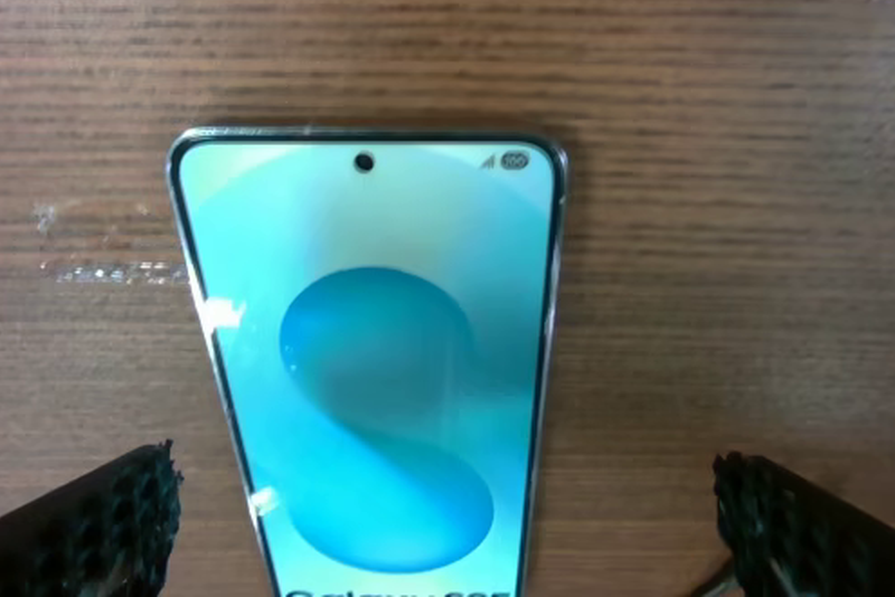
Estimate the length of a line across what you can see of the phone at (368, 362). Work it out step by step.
Actual size ≈ 7.1 cm
Edge pixels: (214, 362), (548, 362)
Size in the image = 548 − 214 = 334 px
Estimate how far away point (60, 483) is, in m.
0.150
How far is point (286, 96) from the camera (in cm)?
10.6
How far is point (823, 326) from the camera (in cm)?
13.4
